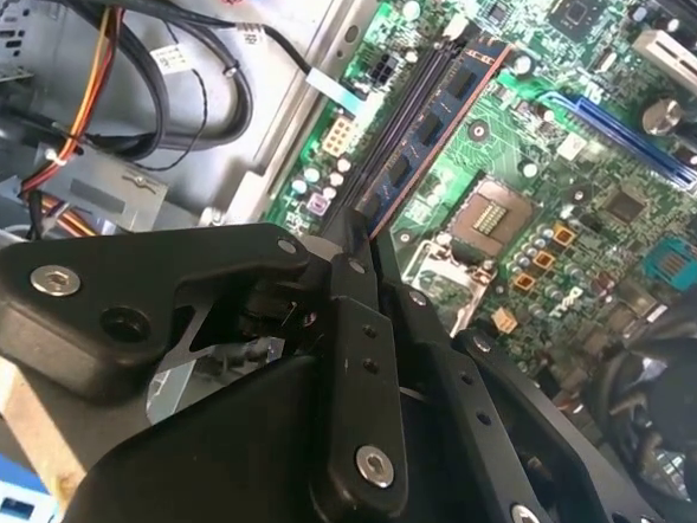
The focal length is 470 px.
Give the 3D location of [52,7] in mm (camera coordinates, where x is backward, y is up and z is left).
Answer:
(-234, 131, 152)

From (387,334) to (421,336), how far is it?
0.050 ft

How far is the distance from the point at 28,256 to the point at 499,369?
0.313 feet

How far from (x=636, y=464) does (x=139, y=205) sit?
0.918 feet

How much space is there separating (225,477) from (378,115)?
21.7cm

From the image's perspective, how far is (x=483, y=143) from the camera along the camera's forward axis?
0.260m

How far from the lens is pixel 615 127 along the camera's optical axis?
24.7 centimetres

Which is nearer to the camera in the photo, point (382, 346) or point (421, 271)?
point (382, 346)

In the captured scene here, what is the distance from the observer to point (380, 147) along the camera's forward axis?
0.254 metres

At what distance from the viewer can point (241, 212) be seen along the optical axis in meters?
0.281

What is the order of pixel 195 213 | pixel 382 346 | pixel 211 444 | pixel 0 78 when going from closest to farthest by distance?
pixel 211 444
pixel 382 346
pixel 0 78
pixel 195 213

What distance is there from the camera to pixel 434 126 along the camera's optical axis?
0.481 feet

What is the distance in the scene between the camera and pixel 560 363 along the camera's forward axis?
1.062 feet

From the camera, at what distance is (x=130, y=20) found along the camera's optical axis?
23.4 centimetres

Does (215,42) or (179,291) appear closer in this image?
(179,291)

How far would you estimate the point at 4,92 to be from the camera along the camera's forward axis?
0.727ft

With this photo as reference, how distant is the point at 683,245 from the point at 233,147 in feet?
0.903

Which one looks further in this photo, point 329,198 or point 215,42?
point 329,198

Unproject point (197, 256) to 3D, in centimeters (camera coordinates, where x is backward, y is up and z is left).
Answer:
(-8.9, 0.1, 2.9)

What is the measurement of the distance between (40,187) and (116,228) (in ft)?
0.202

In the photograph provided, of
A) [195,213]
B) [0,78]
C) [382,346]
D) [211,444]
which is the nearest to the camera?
[211,444]

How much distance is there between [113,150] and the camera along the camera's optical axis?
0.789 feet

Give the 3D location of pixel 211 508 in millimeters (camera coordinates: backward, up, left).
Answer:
(-56, -29, 16)
